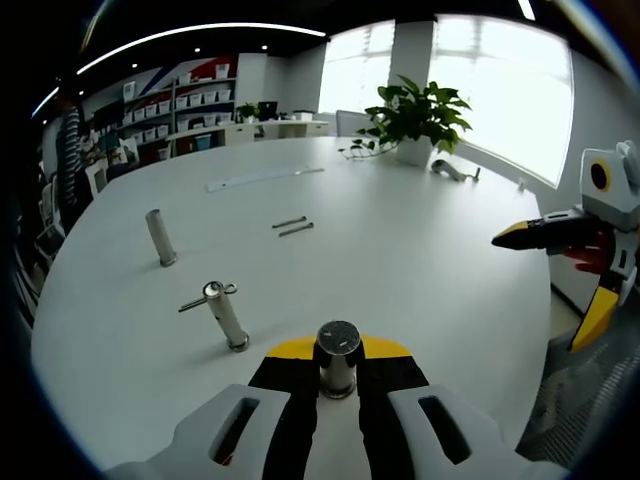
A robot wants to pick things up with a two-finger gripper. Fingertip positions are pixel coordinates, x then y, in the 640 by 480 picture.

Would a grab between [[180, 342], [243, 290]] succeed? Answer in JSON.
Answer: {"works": true}

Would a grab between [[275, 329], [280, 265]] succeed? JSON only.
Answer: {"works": false, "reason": "misses"}

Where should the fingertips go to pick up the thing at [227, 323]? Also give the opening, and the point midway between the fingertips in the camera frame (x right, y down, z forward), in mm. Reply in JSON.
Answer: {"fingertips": [[225, 343], [234, 296]], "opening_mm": 39, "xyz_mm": [-70, 49, 123]}

